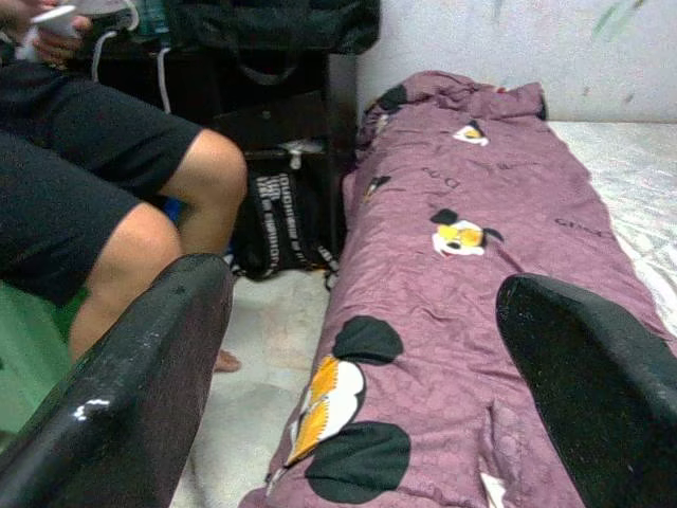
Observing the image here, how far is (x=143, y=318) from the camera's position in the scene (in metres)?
0.07

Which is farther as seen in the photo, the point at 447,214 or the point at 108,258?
the point at 447,214

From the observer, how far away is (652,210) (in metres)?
0.80

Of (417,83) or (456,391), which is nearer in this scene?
(456,391)

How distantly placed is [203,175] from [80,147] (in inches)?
7.09

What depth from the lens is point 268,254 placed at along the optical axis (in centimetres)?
120.6

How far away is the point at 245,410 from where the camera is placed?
91.8 cm

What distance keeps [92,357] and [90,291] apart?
53.8 cm

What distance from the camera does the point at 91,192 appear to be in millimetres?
521

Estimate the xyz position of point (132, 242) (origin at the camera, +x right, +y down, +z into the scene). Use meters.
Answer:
(-0.254, -0.013, 0.521)

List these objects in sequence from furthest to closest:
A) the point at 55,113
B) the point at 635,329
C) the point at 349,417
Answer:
the point at 55,113
the point at 349,417
the point at 635,329

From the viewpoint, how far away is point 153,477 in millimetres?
64

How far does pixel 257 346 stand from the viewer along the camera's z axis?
1.06 meters

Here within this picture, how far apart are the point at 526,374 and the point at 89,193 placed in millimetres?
557

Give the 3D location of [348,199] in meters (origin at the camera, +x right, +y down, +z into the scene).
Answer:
(0.020, -0.149, 1.194)

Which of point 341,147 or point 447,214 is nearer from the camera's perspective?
point 447,214

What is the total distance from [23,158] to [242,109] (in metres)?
0.60

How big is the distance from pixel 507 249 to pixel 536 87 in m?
0.70

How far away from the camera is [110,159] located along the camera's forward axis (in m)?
0.65

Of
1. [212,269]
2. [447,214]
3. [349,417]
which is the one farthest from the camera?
[447,214]

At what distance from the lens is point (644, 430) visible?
0.06 meters

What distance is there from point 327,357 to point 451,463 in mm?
201

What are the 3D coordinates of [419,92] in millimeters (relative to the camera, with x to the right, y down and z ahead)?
(221, -454, 1211)
